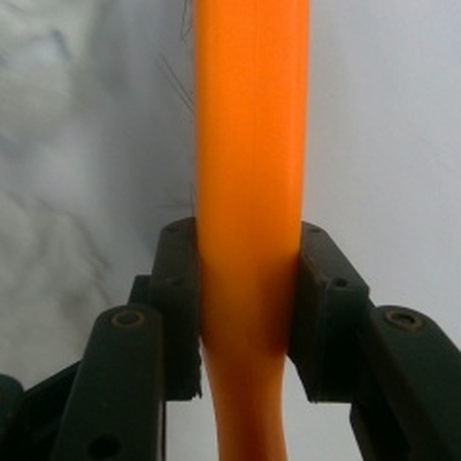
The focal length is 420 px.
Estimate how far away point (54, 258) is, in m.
0.142
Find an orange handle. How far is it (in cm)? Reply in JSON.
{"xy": [250, 31], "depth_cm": 7.6}
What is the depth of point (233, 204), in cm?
8.4
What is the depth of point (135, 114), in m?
0.149
